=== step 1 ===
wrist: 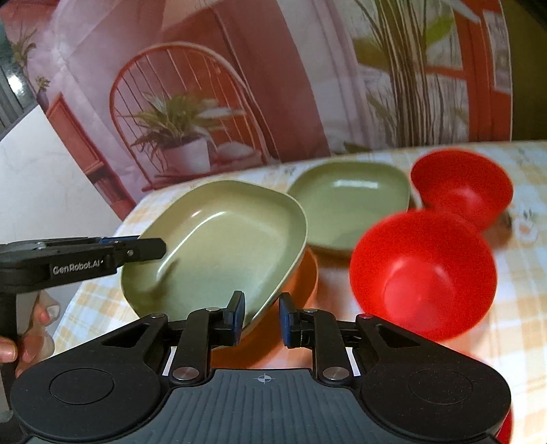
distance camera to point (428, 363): 5 cm.
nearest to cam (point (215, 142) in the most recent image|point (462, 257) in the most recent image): Point (462, 257) in the most recent image.
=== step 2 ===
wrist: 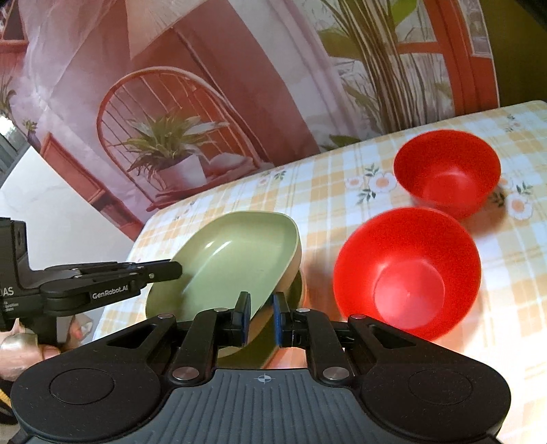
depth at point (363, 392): 5 cm.
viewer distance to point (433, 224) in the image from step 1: 19 cm.
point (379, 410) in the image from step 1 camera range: 4 cm.
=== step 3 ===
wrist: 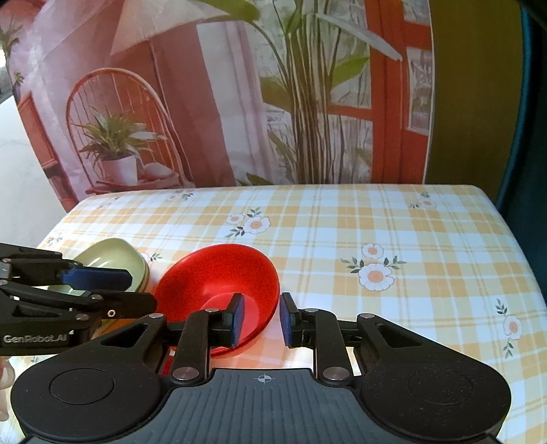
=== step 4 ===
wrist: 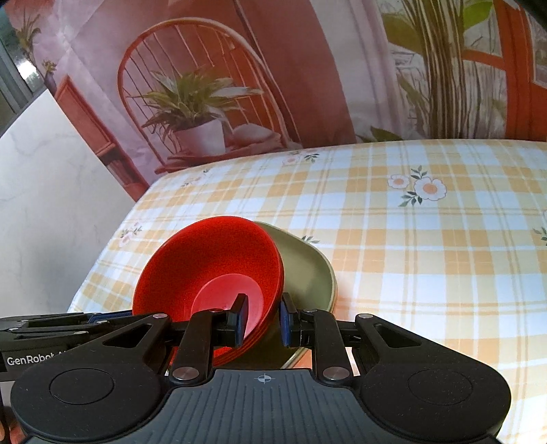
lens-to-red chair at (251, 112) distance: 46 cm.
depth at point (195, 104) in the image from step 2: 45 cm.
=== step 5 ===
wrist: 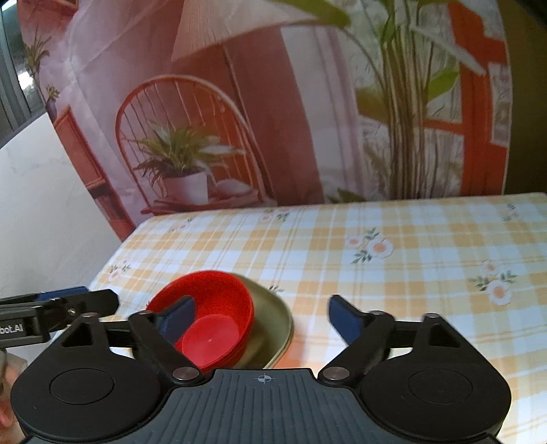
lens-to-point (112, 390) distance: 4 cm.
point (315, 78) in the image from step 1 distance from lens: 38 cm.
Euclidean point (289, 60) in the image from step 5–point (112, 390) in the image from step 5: 46 cm.
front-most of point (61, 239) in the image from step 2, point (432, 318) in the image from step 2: Point (432, 318) in the image from step 2.
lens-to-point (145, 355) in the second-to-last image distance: 6 cm.
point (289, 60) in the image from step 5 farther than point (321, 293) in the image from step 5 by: 5 cm.
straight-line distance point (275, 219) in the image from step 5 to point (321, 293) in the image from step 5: 19 cm.
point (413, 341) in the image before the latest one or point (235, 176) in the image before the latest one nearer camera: Point (413, 341) in the image before the latest one.
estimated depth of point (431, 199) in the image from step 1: 25 cm.
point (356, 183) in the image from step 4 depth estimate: 29 cm.
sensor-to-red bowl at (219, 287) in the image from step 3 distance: 24 cm.
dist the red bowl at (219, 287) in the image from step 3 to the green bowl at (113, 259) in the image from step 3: 20 cm.
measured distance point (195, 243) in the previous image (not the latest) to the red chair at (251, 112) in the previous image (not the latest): 36 cm.
